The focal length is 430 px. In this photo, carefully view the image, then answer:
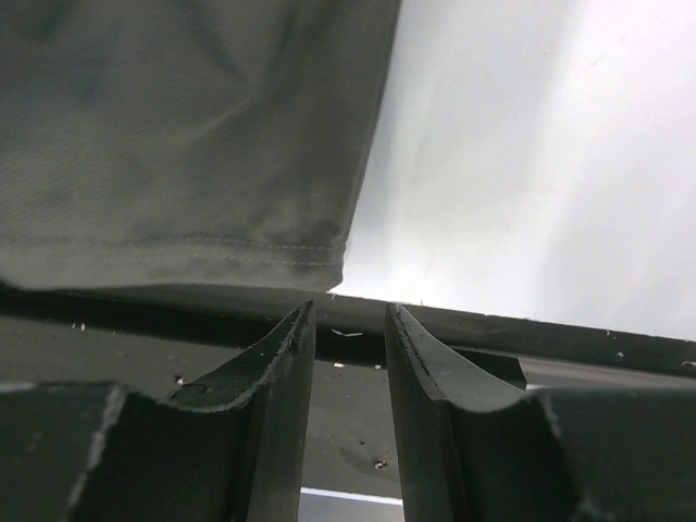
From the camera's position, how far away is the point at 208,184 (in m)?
0.147

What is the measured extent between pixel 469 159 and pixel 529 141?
22 mm

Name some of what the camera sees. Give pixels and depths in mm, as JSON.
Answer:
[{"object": "grey hem", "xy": [187, 259], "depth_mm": 156}]

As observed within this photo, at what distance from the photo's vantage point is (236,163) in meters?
0.147

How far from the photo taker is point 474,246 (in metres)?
0.179

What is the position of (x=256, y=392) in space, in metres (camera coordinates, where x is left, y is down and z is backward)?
(0.017, 0.023, -0.075)

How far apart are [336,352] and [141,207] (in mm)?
123

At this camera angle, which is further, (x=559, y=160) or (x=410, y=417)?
(x=559, y=160)

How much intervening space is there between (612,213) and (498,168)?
51 millimetres

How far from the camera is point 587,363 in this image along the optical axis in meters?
0.234

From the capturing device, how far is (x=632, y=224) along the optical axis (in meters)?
0.169

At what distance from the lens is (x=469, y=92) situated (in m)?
0.146

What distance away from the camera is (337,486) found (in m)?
0.279

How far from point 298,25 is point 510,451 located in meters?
0.128

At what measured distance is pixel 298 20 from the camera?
0.413 ft

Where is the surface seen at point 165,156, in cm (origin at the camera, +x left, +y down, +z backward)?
(6.0, -3.5, -13.6)

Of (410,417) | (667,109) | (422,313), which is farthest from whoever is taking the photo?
(422,313)

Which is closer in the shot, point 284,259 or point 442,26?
point 442,26
